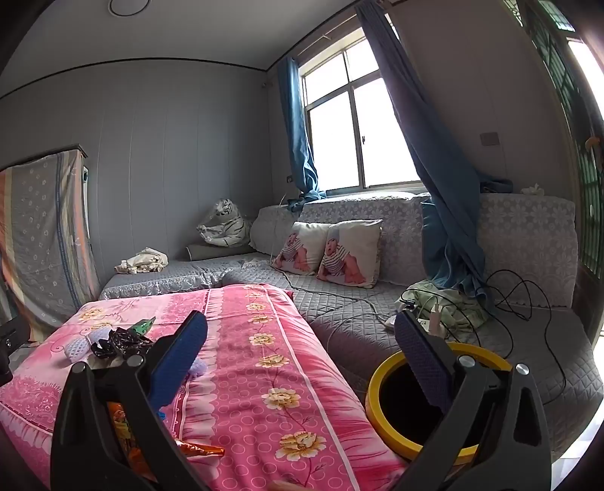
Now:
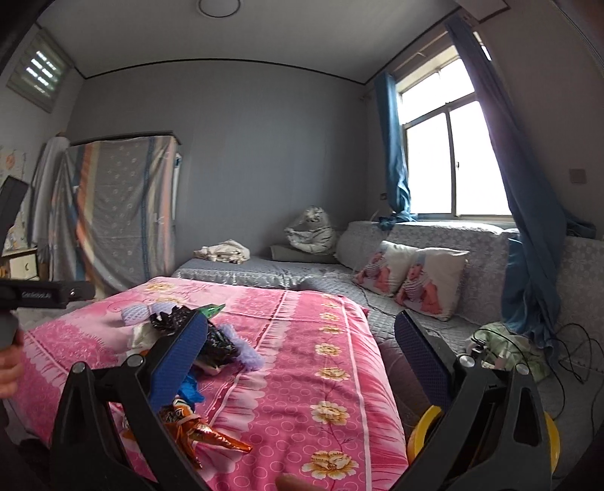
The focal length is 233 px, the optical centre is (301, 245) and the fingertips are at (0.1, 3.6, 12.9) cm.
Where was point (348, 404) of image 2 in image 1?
[296, 386]
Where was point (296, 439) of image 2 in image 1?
[259, 430]
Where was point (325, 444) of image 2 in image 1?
[287, 428]
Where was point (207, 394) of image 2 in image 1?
[167, 410]
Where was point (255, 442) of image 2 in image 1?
[225, 443]
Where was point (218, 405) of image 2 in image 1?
[179, 417]
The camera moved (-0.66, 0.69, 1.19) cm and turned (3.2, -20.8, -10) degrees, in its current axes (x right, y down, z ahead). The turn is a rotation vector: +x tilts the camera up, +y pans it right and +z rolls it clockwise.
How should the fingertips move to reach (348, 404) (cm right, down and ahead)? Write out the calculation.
Match in image 1: (296, 386)
Lens distortion: too large to triangulate
Depth by eye ≈ 25.1 cm
Right of the camera ≈ 6.3 cm
Down from the camera ≈ 21.1 cm
From the fingertips = (right, down, depth) − fingertips = (6.3, 21.1, 25.1) − (0.1, 3.6, 12.9) = (6.2, 17.5, 12.2) cm
Between the fingers? no
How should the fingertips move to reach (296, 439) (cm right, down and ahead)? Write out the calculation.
Match in image 1: (259, 430)
Lens distortion: too large to triangulate
Depth by eye ≈ 18.8 cm
Right of the camera ≈ -0.6 cm
Down from the camera ≈ 21.1 cm
From the fingertips = (right, down, depth) − fingertips = (-0.6, 21.1, 18.8) − (0.1, 3.6, 12.9) = (-0.7, 17.5, 5.9) cm
Between the fingers? no
